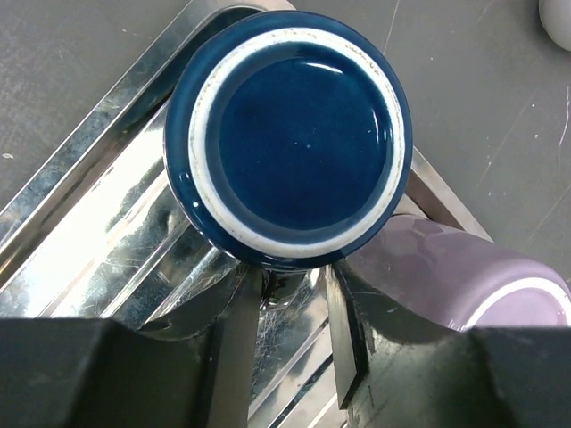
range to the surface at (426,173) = 0.22 m
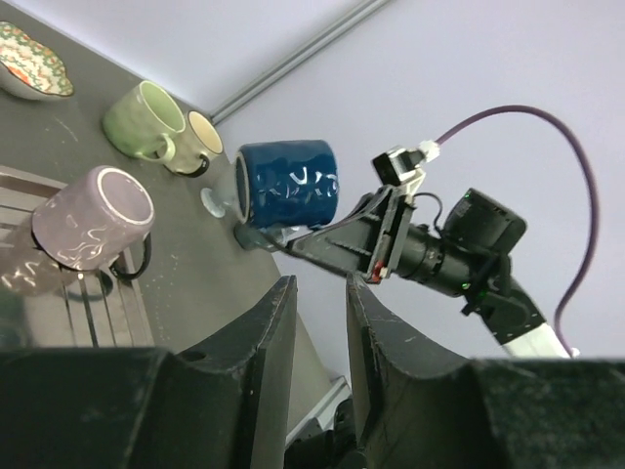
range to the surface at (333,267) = 0.37 m
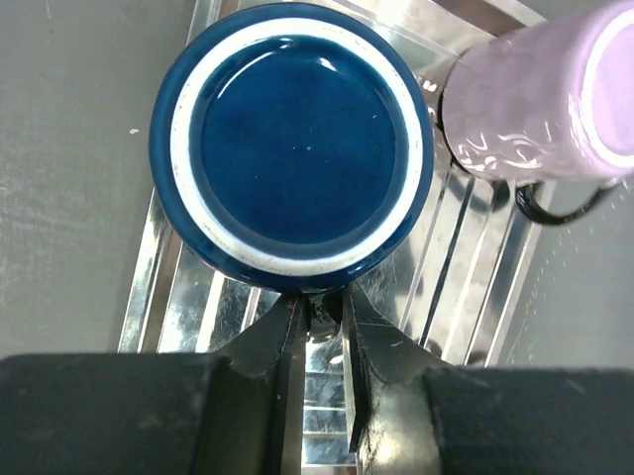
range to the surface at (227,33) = 0.10 m
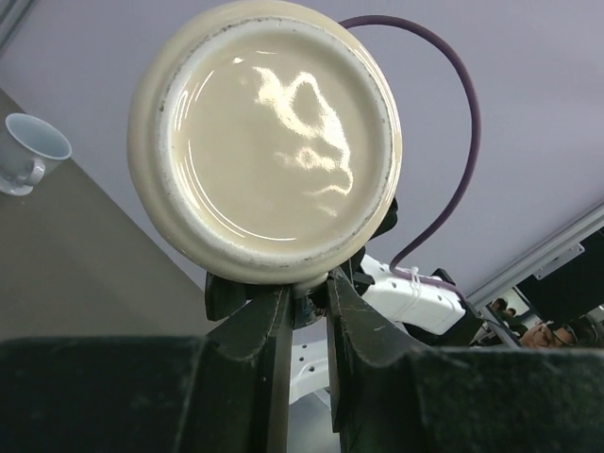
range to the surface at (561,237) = 0.72 m
